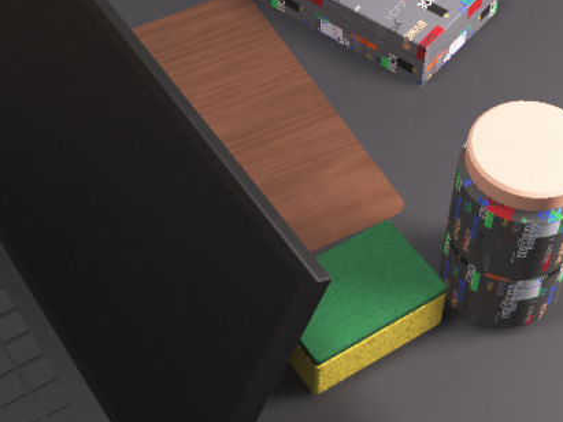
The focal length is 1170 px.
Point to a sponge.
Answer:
(367, 306)

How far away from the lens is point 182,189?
1.852 feet

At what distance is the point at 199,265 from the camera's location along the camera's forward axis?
22.15 inches

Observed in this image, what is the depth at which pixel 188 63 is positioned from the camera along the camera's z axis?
2.759 feet

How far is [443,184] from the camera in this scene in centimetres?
77.2

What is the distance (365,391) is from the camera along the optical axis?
67.9 cm

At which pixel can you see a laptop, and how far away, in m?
(52,296), 0.685 m

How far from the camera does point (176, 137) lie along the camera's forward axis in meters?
0.563

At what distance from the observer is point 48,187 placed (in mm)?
670

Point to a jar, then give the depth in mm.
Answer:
[515,213], 617 mm

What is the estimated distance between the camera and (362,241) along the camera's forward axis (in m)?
0.695
